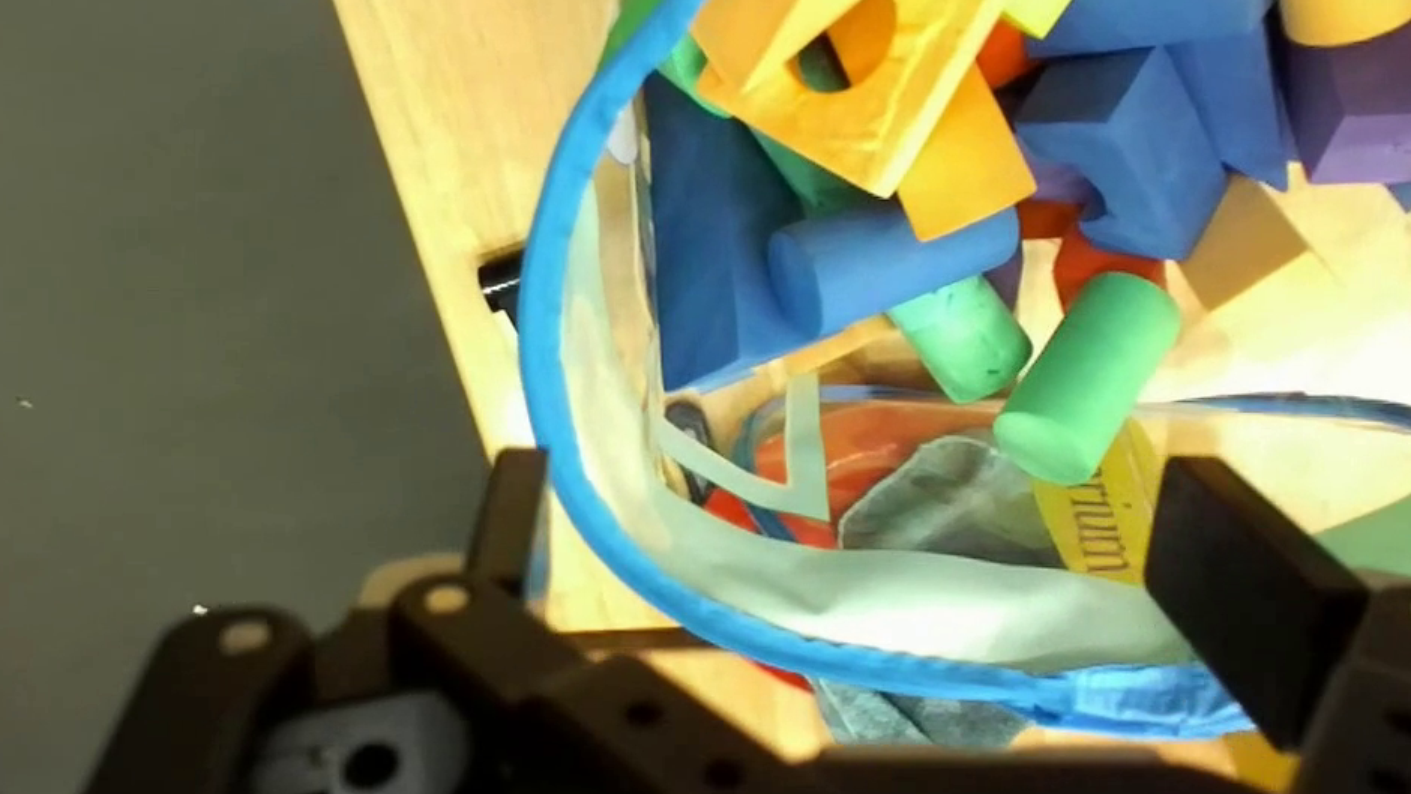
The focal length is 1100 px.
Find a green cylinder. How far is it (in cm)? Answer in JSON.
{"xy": [1068, 407], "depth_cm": 38.7}
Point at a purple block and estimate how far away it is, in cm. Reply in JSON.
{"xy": [1375, 92], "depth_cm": 35.2}
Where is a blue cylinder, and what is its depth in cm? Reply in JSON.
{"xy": [848, 257], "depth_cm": 36.1}
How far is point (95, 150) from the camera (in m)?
1.715
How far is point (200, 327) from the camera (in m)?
1.894
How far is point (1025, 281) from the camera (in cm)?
45.6
